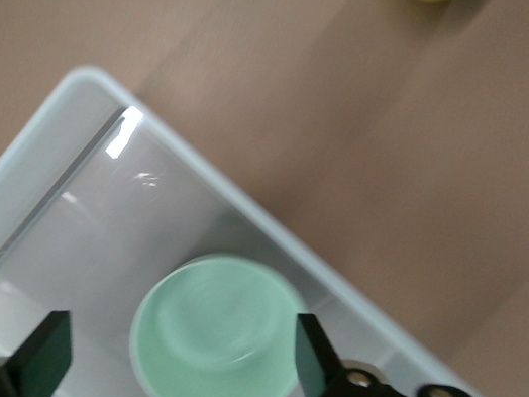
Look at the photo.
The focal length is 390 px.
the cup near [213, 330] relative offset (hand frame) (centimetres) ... 1.4 to the right, then 7.6 down, then 14.1 forward
